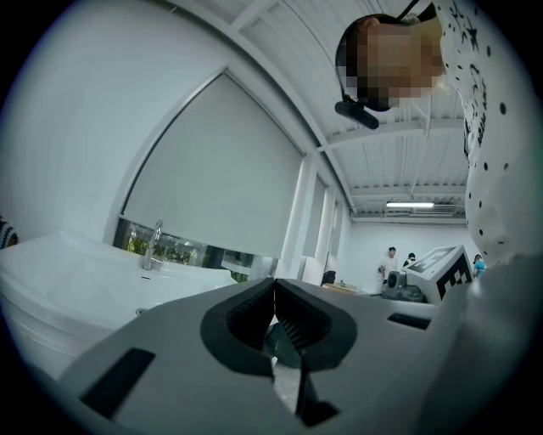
Between the spot at pixel (310, 270) and the spot at pixel (305, 189), how far is it? Use metres. Leave out the unit.
1.54
How far away does the spot at pixel (342, 284) sit from the point where this was shot? Use metres. Leave out the unit.
2.38
Quick one: the spot at pixel (333, 203) nearer the lens than the spot at pixel (305, 189)? Return a boolean.
False
Can you tell how far the spot at pixel (336, 175) is from the camera? Use metres. Leave out the unit.
2.58
What's the distance from my viewpoint to the spot at pixel (357, 151)? Use metres. Leave out the unit.
1.89
Compute the depth difference, the spot at pixel (343, 229) minus the spot at pixel (310, 270). Use metres. Leave out the unit.
0.87
